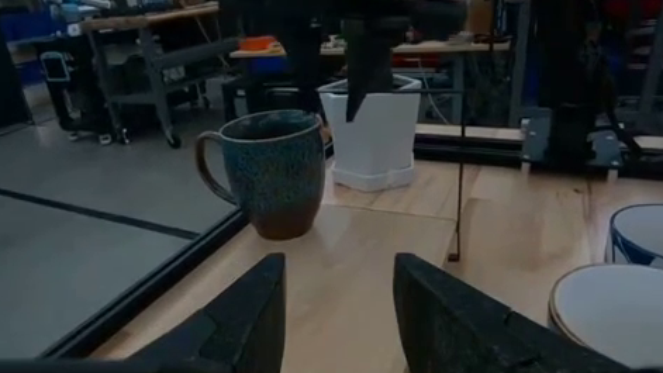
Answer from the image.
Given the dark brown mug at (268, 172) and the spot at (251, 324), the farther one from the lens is the dark brown mug at (268, 172).
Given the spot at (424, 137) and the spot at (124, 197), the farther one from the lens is the spot at (124, 197).
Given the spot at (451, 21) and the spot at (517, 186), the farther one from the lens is the spot at (517, 186).
